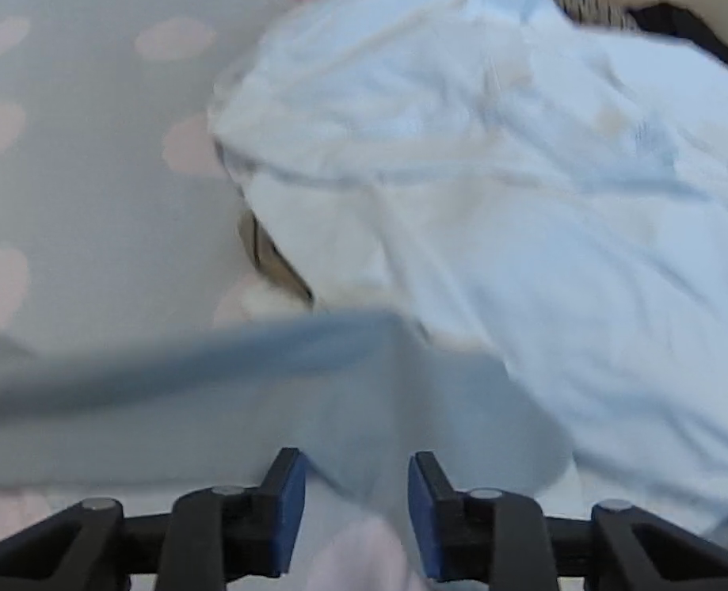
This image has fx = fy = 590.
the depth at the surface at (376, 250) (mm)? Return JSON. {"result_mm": 303}
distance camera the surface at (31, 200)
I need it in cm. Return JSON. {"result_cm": 34.2}
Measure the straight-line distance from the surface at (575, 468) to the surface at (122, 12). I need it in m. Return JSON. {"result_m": 0.546}
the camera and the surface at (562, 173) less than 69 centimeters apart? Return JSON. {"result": true}
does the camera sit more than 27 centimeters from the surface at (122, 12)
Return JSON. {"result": true}
